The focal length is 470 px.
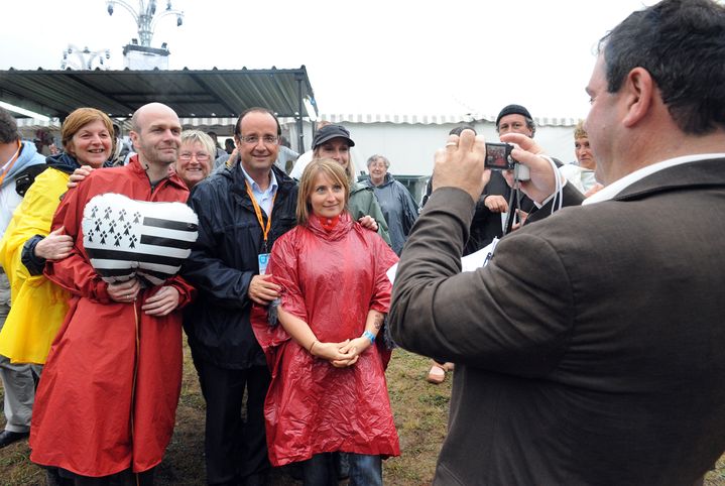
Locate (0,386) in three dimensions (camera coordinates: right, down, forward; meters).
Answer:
(-3.38, 1.34, 4.35)

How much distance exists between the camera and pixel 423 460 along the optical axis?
329cm

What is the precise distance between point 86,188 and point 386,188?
3.31m

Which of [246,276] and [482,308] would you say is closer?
[482,308]

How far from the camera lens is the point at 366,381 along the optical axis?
7.94 feet

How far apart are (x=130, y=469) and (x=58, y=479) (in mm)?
749

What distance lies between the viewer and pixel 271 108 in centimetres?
875

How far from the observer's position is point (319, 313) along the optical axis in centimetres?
244

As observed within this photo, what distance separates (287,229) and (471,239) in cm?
160

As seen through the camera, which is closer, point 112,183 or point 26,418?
point 112,183

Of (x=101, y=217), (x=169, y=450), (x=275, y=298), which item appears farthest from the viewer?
(x=169, y=450)

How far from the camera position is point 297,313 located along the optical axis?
242 cm

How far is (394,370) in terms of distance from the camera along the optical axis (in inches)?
186

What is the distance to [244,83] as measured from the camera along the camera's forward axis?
6980mm

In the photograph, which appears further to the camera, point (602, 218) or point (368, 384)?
point (368, 384)

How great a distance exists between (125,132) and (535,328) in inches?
465

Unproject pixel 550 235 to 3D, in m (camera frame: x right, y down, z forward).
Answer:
(0.32, -0.01, 0.79)

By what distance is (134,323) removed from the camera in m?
2.26

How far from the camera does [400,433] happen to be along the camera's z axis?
3611 millimetres

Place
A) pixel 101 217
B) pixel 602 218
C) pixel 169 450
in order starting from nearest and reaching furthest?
pixel 602 218, pixel 101 217, pixel 169 450

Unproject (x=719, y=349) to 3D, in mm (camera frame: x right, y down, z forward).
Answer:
(597, 178, 780)

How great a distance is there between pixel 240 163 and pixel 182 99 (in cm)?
647

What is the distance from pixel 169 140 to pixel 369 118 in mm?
9337
